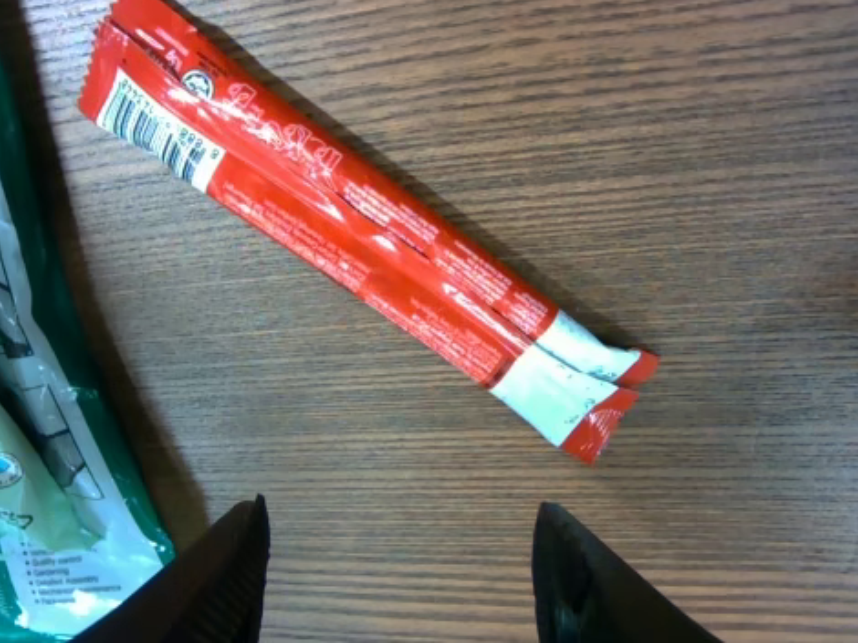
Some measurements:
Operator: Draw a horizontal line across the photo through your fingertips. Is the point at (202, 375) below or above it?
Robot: above
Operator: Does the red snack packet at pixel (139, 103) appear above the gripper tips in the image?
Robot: yes
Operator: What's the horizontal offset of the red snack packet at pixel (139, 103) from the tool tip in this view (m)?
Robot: 0.060 left
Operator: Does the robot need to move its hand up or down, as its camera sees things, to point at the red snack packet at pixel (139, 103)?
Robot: up
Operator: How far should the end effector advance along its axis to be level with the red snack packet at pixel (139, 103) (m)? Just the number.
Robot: 0.071
